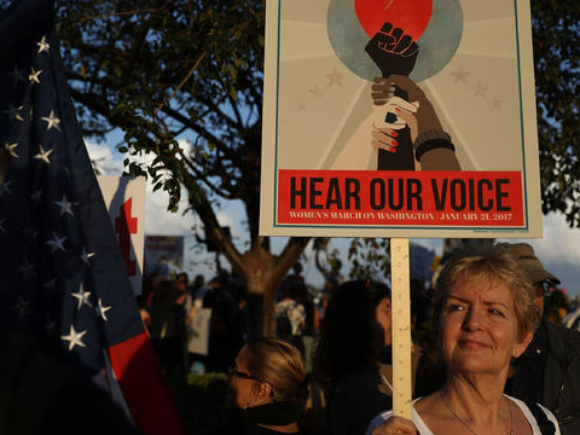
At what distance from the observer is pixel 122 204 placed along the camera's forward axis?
11.8 ft

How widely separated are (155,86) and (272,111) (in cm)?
468

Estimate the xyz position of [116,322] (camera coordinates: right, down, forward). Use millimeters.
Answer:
(-606, 365, 2116)

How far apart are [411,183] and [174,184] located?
235cm

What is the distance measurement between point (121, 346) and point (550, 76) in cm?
647

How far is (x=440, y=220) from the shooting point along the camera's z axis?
255 centimetres

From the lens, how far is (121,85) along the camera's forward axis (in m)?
7.51

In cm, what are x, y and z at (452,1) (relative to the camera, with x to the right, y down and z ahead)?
(72, -95, 271)

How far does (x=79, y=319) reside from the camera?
1991 mm

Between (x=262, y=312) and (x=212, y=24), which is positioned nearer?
(x=212, y=24)

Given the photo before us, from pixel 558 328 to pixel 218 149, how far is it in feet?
22.4

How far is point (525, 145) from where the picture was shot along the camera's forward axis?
102 inches

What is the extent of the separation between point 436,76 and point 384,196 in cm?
57

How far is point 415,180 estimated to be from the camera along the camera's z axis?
2.55 meters

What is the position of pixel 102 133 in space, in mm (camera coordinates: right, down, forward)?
(-3071, -1373, 9888)

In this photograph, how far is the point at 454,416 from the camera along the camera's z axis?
2443 mm

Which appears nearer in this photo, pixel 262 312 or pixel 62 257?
pixel 62 257

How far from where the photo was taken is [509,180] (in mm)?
2570

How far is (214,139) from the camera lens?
9.16m

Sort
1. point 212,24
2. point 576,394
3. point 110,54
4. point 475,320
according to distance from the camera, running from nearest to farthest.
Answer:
1. point 475,320
2. point 576,394
3. point 212,24
4. point 110,54

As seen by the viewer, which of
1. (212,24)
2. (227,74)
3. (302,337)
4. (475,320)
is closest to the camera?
(475,320)

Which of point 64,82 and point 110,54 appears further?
point 110,54

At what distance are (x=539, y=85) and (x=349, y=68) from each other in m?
5.70
